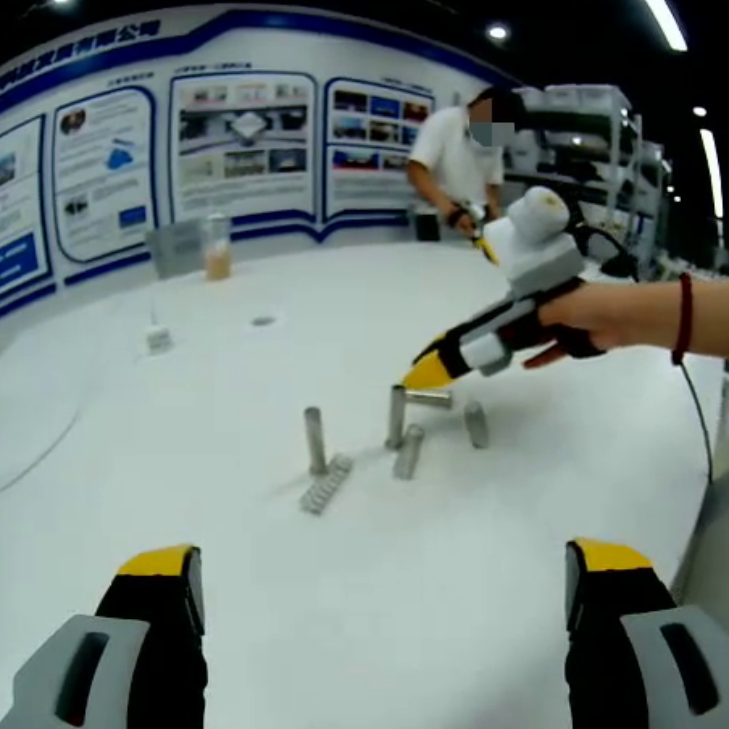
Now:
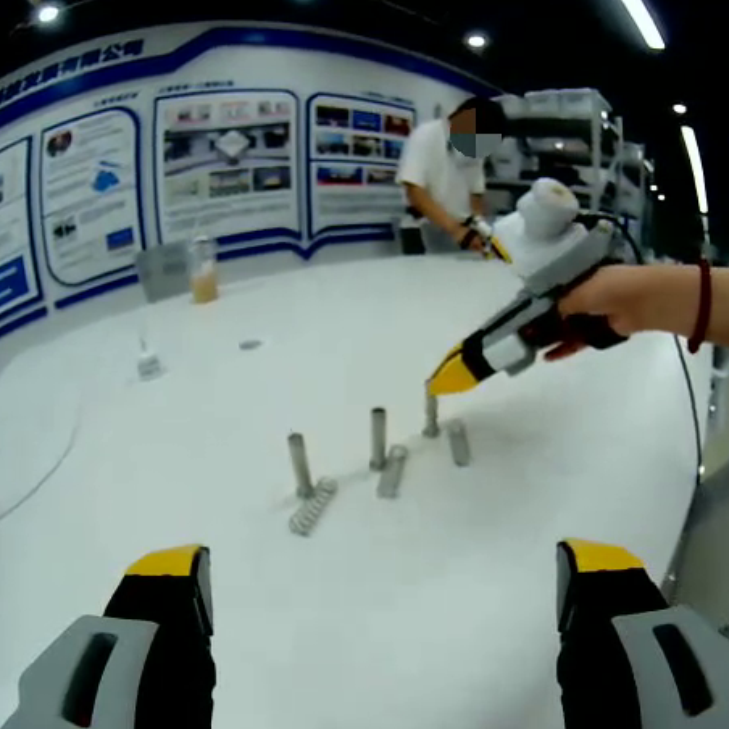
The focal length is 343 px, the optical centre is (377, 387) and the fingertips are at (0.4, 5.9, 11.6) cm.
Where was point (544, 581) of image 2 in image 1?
[553, 576]
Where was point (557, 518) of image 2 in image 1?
[570, 510]
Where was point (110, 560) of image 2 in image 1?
[111, 542]
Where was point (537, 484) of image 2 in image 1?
[552, 475]
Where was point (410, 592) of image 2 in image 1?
[423, 578]
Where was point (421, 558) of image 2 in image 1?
[436, 543]
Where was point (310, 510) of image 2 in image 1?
[323, 488]
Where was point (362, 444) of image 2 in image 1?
[379, 421]
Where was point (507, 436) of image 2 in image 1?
[525, 421]
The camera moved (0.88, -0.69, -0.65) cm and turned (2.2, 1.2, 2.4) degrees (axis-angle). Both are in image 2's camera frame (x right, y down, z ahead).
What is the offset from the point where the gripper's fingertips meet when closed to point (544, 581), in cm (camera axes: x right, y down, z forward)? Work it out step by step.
Match in image 1: (553, 576)
Lens distortion: too large to triangulate
Depth by eye ~ 18.5 cm
Right of the camera ~ 11.3 cm
Down from the camera ~ 13.1 cm
Offset = (right, down, depth) - fingertips = (11.3, 13.1, 18.5) - (0.4, 5.9, 11.6) = (10.9, 7.2, 6.9) cm
Would the fingertips close on that exact spot? no
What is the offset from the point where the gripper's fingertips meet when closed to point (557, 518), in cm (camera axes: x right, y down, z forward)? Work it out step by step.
Match in image 1: (570, 510)
Lens distortion: too large to triangulate
Depth by eye ~ 23.2 cm
Right of the camera ~ 14.3 cm
Down from the camera ~ 10.4 cm
Offset = (right, down, depth) - fingertips = (14.3, 10.4, 23.2) - (0.4, 5.9, 11.6) = (13.9, 4.5, 11.6) cm
Would the fingertips close on that exact spot? no
